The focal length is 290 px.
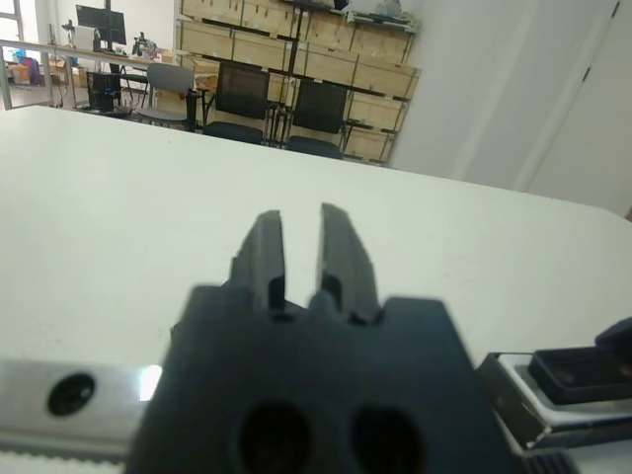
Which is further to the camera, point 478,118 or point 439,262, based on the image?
point 478,118

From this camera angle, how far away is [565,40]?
2145mm

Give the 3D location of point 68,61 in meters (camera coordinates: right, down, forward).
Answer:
(-2.598, -1.997, 3.221)

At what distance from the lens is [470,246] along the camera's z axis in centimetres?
37.0

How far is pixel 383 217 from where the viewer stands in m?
0.401

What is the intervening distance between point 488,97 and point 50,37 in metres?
4.578

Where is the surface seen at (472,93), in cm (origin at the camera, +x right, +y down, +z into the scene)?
(157.4, -131.6, 262.9)

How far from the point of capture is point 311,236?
31.5 cm

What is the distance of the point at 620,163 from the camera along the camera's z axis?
1805mm

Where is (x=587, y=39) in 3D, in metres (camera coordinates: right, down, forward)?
(2.155, -1.493, 2.055)

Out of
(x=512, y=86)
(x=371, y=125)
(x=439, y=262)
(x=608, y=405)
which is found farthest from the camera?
(x=371, y=125)

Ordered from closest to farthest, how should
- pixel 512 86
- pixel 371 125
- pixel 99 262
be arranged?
pixel 99 262
pixel 512 86
pixel 371 125

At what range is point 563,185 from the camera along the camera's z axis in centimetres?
218.9

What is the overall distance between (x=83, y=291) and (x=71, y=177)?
215mm

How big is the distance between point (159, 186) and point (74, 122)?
0.330 metres

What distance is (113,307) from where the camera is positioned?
18.3 cm

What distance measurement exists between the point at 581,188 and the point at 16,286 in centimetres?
291.0

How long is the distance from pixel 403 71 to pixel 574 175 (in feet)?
5.634

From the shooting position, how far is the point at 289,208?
1.207ft

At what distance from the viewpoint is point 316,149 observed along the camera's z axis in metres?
2.634

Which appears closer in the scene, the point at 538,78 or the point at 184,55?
the point at 538,78

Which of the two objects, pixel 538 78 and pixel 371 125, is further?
pixel 371 125

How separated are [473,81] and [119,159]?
313.9cm
